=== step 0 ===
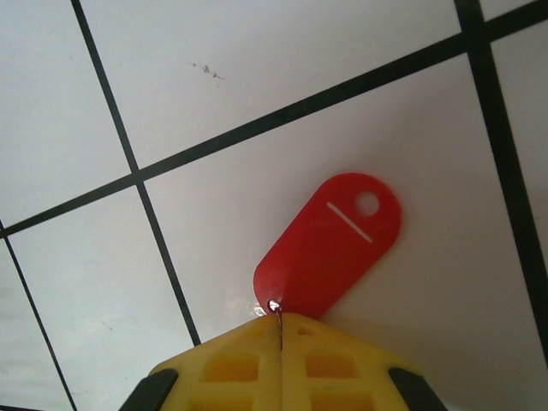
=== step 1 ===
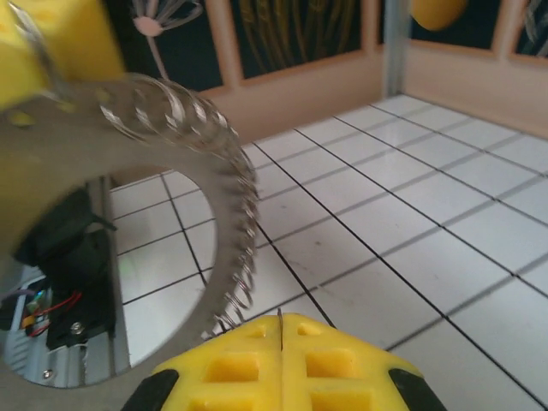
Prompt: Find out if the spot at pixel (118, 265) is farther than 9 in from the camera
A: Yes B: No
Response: A

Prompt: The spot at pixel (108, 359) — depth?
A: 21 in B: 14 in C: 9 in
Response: B

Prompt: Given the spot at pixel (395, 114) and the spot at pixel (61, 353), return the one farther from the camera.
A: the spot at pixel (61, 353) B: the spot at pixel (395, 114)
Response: B

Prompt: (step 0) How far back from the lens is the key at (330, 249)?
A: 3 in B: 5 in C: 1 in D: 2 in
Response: A

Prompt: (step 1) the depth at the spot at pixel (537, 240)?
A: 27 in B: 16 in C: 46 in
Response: B

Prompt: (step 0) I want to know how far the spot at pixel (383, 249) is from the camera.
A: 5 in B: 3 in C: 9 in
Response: B

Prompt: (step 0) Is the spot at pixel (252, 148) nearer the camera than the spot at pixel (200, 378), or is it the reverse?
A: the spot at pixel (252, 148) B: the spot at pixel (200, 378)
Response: B

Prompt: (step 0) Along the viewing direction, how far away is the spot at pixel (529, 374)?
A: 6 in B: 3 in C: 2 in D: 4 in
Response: B

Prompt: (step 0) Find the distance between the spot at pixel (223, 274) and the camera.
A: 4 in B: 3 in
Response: A

